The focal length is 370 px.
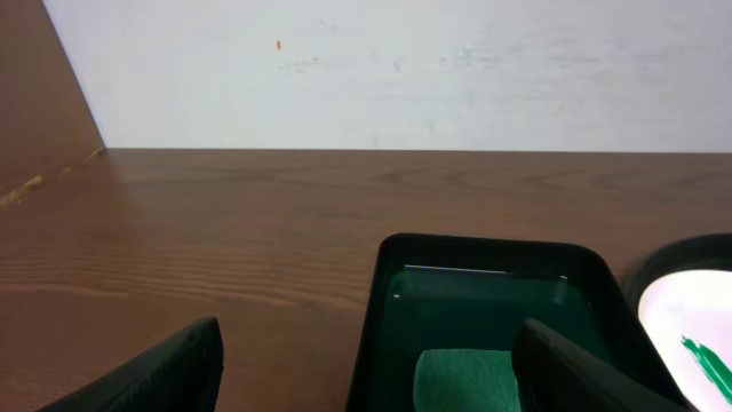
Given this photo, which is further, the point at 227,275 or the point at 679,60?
the point at 679,60

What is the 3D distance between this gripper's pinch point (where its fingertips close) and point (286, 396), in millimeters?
193

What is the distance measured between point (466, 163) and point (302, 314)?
1.157 feet

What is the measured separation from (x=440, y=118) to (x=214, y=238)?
37.0 centimetres

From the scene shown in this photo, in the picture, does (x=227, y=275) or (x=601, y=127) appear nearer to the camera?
(x=227, y=275)

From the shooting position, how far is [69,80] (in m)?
0.597

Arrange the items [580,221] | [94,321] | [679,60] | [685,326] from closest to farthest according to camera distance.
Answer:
[685,326]
[94,321]
[580,221]
[679,60]

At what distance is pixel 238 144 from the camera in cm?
64.1

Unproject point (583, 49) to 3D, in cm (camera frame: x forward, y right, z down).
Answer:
(50.6, 29.5, -21.5)

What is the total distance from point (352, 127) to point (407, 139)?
91 millimetres

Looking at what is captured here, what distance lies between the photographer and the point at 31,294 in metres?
0.349

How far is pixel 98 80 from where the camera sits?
1.999 ft

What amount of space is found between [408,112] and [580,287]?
14.15 inches

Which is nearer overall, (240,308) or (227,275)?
(240,308)

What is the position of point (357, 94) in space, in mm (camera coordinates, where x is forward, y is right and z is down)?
(573, -18, -172)

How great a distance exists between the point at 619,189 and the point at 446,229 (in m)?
0.247

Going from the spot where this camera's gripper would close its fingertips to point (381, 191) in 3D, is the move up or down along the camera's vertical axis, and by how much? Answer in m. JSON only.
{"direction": "up", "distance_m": 0.053}

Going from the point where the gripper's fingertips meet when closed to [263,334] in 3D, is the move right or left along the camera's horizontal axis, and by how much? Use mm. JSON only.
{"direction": "left", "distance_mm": 84}

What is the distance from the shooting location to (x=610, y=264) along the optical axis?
1.168 ft

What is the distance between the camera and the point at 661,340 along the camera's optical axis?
0.263 m

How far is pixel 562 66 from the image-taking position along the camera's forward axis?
20.51 inches

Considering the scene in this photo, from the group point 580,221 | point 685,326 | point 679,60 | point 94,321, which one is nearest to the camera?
point 685,326

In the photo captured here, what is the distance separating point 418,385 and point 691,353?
0.197m

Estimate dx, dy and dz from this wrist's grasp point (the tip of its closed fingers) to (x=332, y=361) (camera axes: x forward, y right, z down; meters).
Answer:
(0.181, -0.027, 0.082)

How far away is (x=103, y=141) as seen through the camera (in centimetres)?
66.6

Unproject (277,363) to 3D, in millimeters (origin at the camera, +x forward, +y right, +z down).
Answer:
(276, -69, 117)

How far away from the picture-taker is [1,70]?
50.1cm
